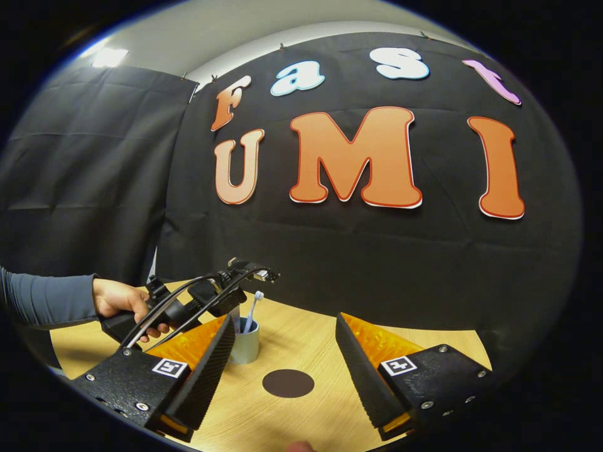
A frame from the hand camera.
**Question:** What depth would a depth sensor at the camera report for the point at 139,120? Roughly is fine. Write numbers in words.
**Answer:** sixty-one centimetres

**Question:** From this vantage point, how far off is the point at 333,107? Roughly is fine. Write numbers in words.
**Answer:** forty-nine centimetres

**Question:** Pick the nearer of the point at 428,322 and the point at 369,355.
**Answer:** the point at 369,355

